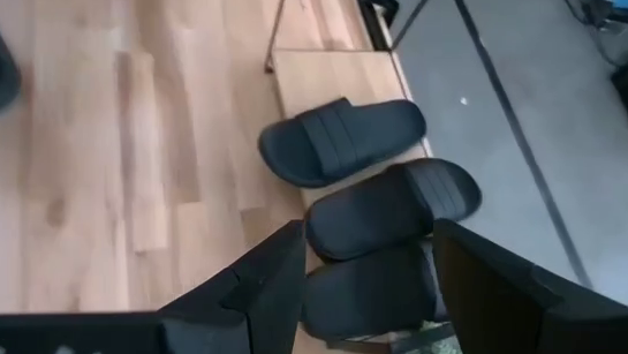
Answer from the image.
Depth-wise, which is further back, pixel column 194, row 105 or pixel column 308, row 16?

Pixel column 308, row 16 sits farther back.

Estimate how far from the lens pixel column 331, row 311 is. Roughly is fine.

Looks like 40 cm.

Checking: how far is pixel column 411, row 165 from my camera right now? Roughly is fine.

Around 48 cm.

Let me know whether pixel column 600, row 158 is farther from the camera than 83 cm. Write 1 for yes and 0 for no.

1

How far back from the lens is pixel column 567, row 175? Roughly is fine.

Somewhere near 192 cm.

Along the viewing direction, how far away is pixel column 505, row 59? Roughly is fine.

That's 215 cm.

